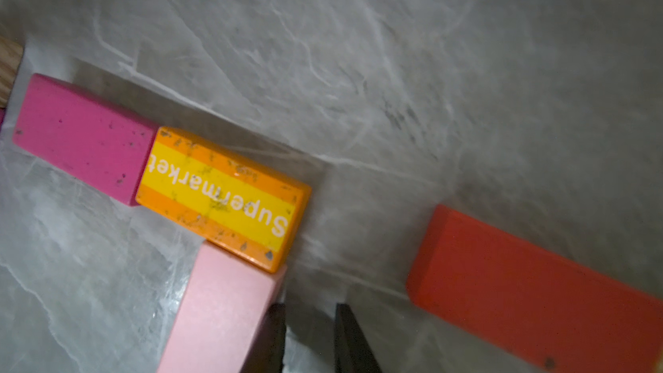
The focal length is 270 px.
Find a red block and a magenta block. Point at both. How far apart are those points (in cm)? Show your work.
Red block: at (587, 327), depth ≈ 7.4 cm
Magenta block: at (85, 135), depth ≈ 10.1 cm
Offset across the image ≈ 17.0 cm
Depth offset = 10.1 - 7.4 = 2.7 cm
Straight-line distance = √(offset across the image² + depth offset²) = √(17.0² + 2.7²) = 17.2 cm
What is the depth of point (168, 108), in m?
0.112
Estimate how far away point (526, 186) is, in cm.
8.9
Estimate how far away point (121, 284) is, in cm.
11.5
